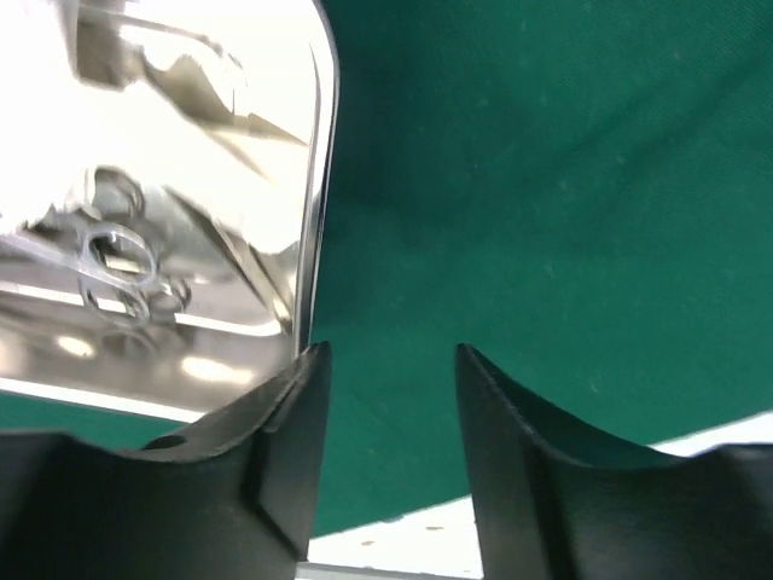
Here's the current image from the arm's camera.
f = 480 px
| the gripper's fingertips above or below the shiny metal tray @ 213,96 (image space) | below |
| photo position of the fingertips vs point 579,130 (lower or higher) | lower |
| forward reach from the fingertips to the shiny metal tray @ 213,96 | 5.6 centimeters |
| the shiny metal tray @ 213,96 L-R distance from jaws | 5.4 centimeters to the left |
